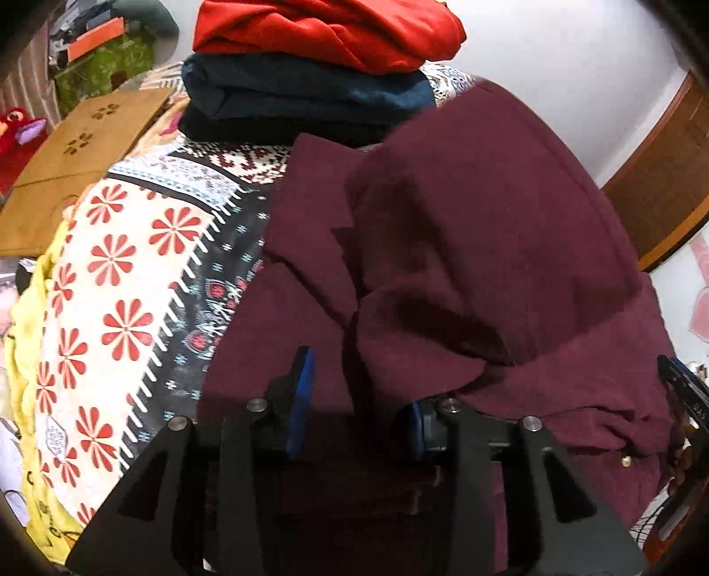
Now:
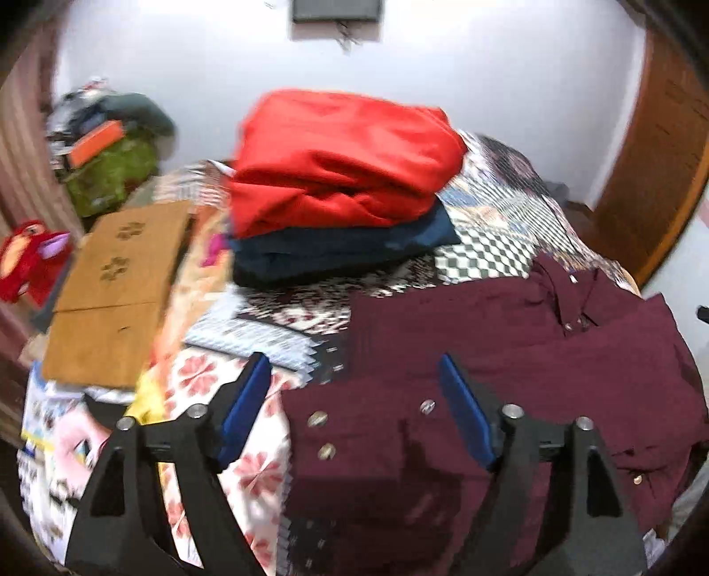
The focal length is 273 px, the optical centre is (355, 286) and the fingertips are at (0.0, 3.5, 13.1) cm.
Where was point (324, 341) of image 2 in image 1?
[255, 190]
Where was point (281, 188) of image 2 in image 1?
[250, 5]
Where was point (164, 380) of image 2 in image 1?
[72, 214]
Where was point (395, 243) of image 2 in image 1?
[364, 94]
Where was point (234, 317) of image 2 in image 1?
[169, 154]
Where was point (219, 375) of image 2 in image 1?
[127, 204]
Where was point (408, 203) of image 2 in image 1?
[388, 51]
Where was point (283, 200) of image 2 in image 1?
[250, 14]
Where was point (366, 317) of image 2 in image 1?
[306, 156]
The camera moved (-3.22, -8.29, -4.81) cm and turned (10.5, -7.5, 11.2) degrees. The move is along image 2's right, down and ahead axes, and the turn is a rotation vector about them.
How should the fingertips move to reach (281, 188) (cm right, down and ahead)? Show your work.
Same point in image 1: (250, 5)
Lens distortion: too large to triangulate
Depth by eye: about 18.9 cm
Right of the camera: about -5.5 cm
Down from the camera: about -7.3 cm
From the fingertips = (right, down, depth) - fingertips = (-5.5, -7.3, 18.9) - (0.0, 3.5, 13.1) = (-5.5, -10.8, 5.8) cm
If I closed now, would that point be between the fingertips? no
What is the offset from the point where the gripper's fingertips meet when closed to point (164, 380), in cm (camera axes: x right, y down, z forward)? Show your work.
Same point in image 1: (72, 214)
Lens distortion: too large to triangulate
Depth by eye: about 20.9 cm
Right of the camera: about -18.9 cm
Down from the camera: about 9.4 cm
From the fingertips = (right, down, depth) - fingertips = (-18.9, 9.4, 20.9) - (0.0, 3.5, 13.1) = (-18.9, 5.9, 7.8) cm
If I closed now, would that point be between the fingertips? no
